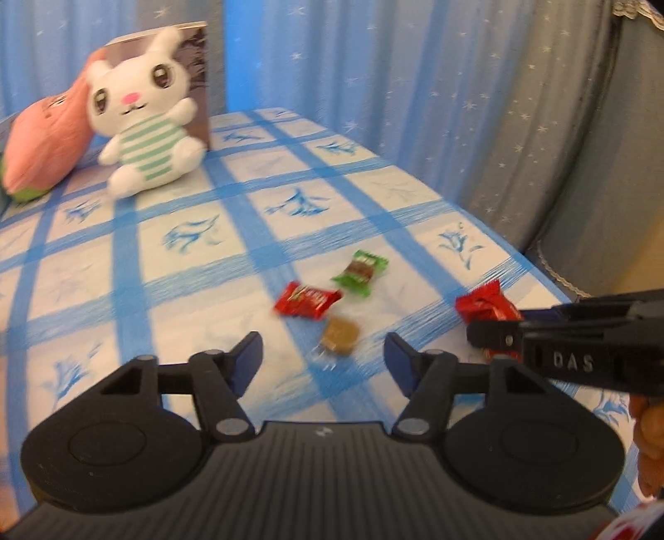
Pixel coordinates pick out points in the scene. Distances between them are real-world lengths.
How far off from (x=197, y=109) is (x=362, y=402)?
1.253ft

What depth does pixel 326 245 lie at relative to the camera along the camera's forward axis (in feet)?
0.864

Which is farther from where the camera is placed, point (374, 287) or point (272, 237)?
point (272, 237)

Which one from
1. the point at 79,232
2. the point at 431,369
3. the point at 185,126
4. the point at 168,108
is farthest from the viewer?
the point at 185,126

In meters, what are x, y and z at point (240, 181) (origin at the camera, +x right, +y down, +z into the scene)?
(-0.094, -0.091, 0.331)

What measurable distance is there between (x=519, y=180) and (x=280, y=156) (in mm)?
920

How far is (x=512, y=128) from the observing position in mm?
802

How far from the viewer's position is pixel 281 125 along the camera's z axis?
491 millimetres

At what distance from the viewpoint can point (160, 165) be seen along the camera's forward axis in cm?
28.8

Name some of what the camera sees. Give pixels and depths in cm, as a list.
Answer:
- red packet [486,305]: 18.0 cm

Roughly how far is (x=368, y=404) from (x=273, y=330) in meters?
0.078

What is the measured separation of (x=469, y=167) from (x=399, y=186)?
658 mm

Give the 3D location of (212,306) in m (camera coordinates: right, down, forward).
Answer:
(-0.078, 0.031, 0.207)

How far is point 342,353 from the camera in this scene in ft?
0.627

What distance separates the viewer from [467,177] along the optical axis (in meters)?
0.895

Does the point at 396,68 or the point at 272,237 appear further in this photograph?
the point at 396,68

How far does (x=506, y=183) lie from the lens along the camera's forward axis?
931mm

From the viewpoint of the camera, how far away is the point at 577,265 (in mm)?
813
